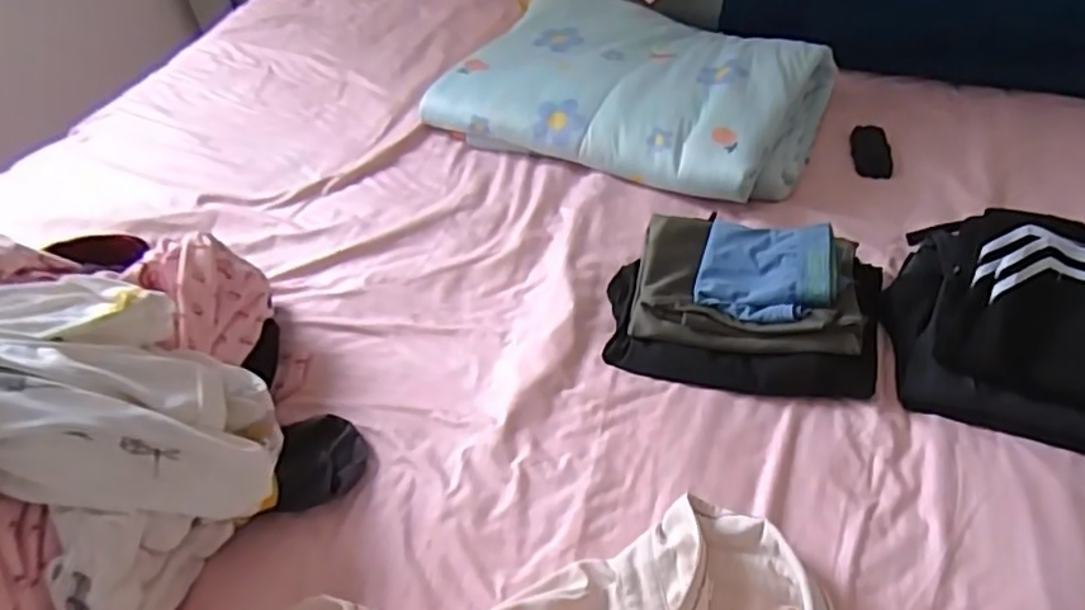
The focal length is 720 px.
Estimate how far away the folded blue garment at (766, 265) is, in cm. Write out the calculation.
Edge pixels: (693, 288), (839, 288)
Real span ≈ 15.6 cm
Span in pixels = 839 − 693 = 146 px
Depth = focal length × real span ÷ span in pixels = 720 × 15.6 ÷ 146 = 76.9 cm
